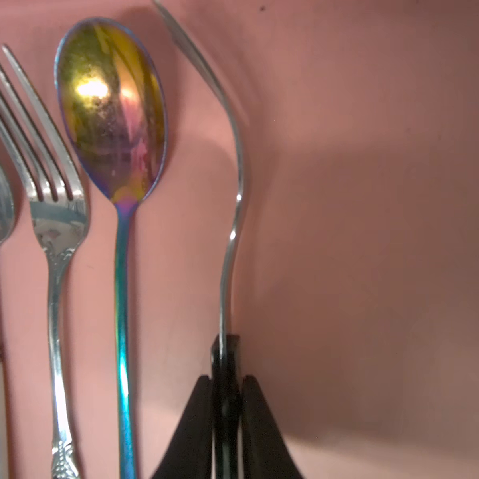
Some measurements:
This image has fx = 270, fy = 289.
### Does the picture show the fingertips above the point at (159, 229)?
No

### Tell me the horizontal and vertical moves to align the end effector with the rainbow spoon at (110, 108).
Left by 37 mm, then up by 84 mm

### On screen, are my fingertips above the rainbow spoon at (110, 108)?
No

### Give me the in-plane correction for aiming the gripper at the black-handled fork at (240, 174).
Right by 5 mm, then up by 63 mm

